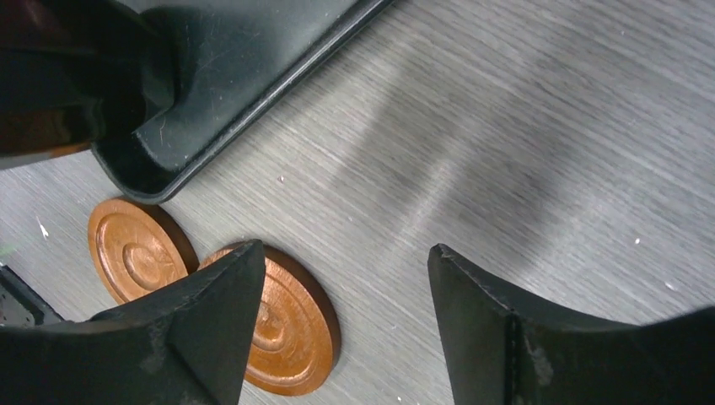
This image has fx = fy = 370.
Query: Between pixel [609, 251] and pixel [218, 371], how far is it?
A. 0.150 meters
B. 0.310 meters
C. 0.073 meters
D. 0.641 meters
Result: A. 0.150 meters
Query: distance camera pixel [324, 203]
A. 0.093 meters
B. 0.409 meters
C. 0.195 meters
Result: C. 0.195 meters
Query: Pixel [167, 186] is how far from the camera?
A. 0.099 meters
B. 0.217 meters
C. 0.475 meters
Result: B. 0.217 meters
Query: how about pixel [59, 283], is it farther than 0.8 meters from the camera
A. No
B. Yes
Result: A. No
